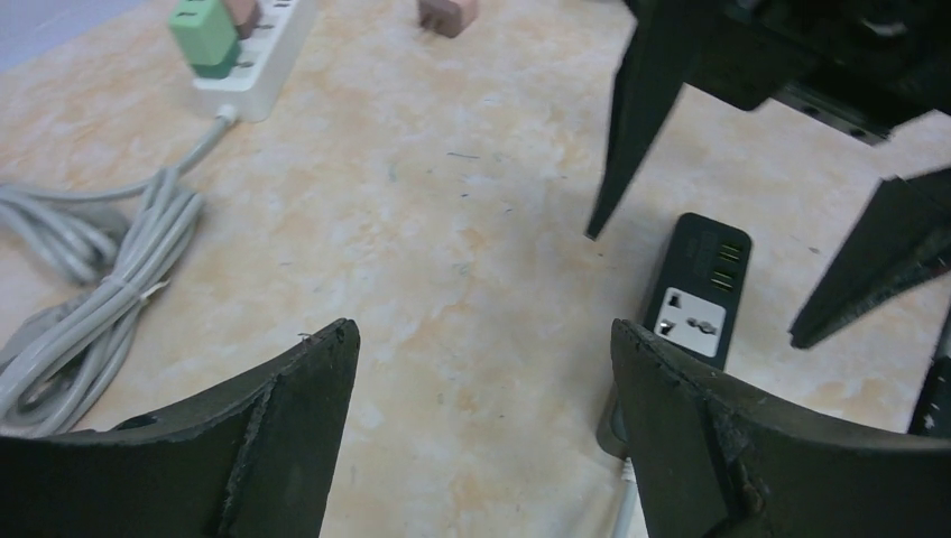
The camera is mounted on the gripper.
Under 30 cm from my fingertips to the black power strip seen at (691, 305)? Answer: yes
